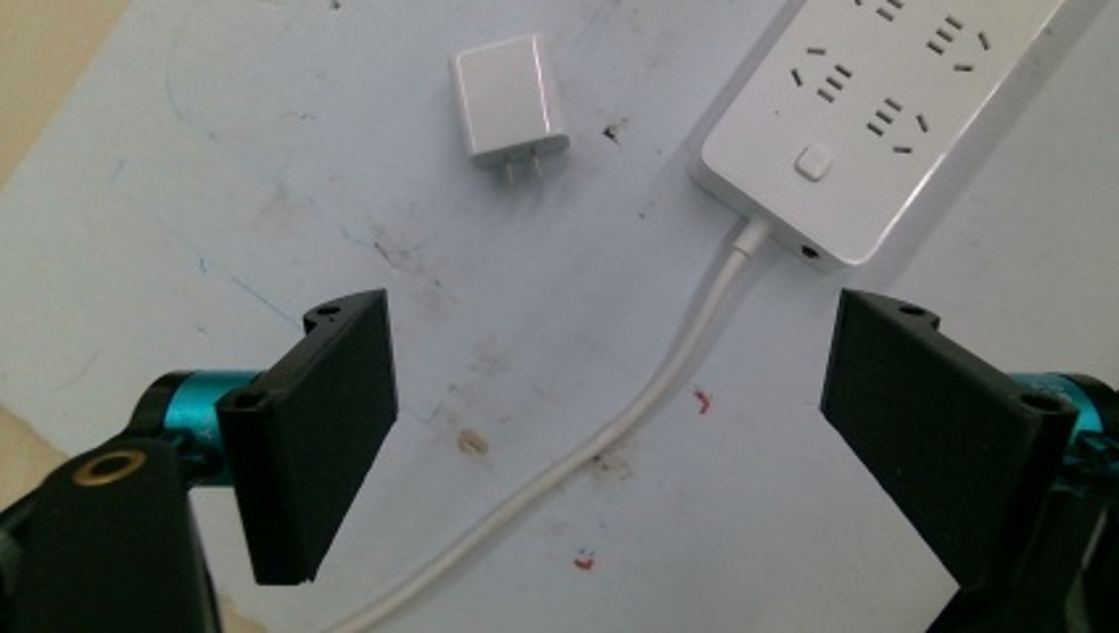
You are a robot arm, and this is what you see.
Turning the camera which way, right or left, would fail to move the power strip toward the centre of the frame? Left.
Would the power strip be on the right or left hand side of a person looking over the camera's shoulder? Right.
